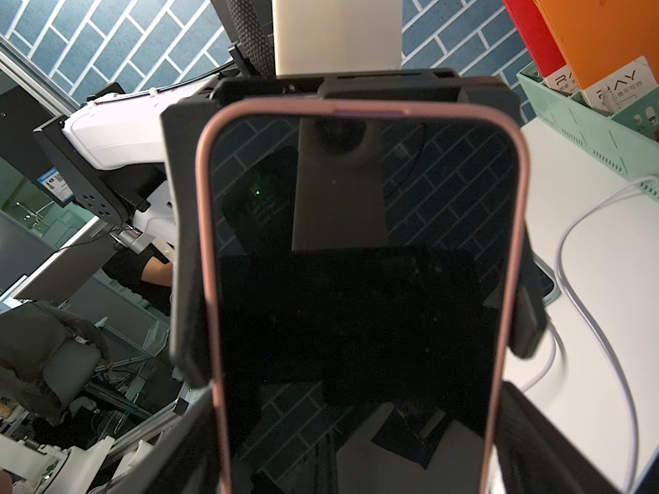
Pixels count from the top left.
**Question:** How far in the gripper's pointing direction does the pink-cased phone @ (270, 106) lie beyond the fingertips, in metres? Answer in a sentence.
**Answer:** Moving straight along its axis, the tool tip reaches the level of the pink-cased phone @ (270, 106) after 0.006 metres.

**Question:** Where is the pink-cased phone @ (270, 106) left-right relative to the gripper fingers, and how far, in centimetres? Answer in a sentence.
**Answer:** In the left-right direction, the pink-cased phone @ (270, 106) is displaced from the claw by 1.6 centimetres to the left.

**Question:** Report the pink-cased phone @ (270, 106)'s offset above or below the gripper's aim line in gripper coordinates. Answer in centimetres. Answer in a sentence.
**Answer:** In the gripper's own frame, the vertical correction needed to align with the pink-cased phone @ (270, 106) is 7.4 centimetres up.

